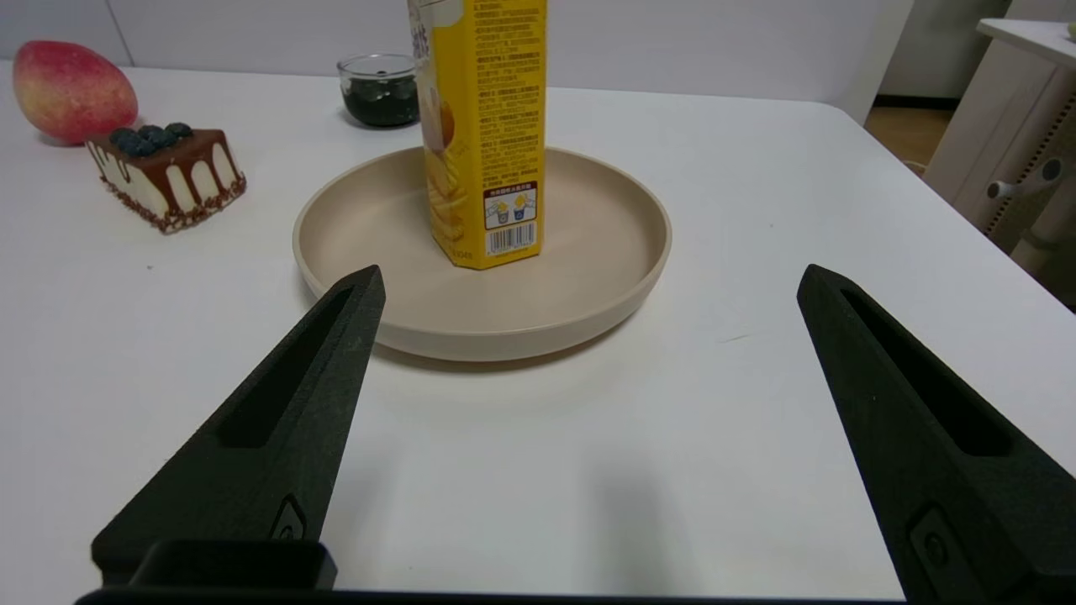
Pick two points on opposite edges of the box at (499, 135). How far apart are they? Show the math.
Physical size: about 6.4 cm
Edge pixels: (423, 135), (544, 135)
Apparent size = 544 - 423 = 121 px
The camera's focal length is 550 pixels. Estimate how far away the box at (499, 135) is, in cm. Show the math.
Depth = focal length * physical size / apparent size = 550 * 6.4 / 121 = 29.1 cm
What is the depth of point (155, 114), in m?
0.526
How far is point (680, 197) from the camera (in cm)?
43.2
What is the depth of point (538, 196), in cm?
31.7
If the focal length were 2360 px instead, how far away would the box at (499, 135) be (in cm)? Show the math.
Depth = focal length * physical size / apparent size = 2360 * 6.4 / 121 = 124.8 cm
